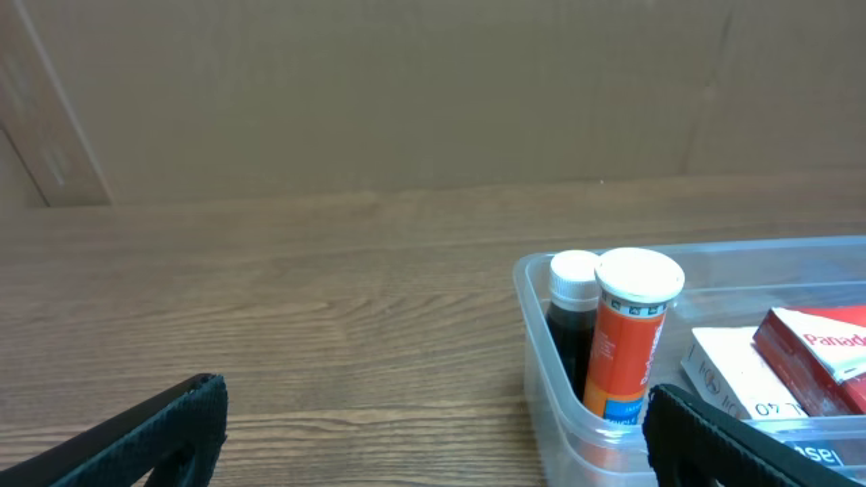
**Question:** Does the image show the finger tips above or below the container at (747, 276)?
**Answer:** Below

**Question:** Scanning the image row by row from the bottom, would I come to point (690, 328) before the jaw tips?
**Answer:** No

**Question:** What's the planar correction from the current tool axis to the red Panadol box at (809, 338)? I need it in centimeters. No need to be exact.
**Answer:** 20 cm right, 8 cm down

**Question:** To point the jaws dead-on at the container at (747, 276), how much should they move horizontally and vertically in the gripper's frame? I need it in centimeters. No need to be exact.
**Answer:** 20 cm right, 7 cm down

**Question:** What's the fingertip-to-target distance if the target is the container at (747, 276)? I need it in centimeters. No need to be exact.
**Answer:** 27 cm

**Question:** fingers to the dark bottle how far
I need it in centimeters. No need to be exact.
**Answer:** 15 cm

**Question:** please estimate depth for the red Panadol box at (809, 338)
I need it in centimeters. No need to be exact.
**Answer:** 23 cm

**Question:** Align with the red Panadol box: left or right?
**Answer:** Right

